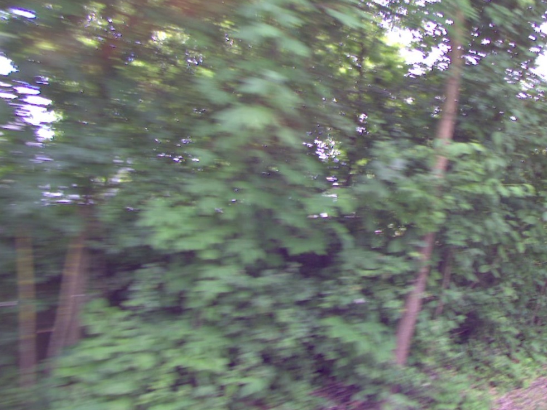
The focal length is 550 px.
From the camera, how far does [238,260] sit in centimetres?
341

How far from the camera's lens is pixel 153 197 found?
3.25m

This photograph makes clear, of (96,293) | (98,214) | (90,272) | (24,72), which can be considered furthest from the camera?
(90,272)

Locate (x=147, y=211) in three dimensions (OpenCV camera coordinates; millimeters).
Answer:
(-647, 35, 2907)

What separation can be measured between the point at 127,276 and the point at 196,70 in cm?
124

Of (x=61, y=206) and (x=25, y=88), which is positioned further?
(x=61, y=206)

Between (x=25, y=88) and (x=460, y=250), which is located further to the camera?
(x=460, y=250)

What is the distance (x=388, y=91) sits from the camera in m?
3.87

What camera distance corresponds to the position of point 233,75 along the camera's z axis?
2.83m

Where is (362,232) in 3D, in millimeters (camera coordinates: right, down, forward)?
(595, 180, 3654)

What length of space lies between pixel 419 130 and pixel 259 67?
150 cm

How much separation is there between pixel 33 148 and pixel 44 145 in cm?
11

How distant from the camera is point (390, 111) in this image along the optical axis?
12.8 feet

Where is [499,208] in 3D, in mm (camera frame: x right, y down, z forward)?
(1903, 32, 4554)

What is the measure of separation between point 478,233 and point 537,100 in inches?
37.5

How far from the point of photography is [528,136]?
3856 mm

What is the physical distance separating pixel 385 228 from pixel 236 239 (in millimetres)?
1085

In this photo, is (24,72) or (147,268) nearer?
(24,72)

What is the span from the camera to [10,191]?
9.46 feet

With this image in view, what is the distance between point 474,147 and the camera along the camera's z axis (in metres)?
3.04

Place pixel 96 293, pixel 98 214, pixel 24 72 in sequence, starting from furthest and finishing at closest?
pixel 96 293
pixel 98 214
pixel 24 72

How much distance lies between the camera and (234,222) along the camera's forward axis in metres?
3.01

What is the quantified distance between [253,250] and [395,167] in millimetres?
983
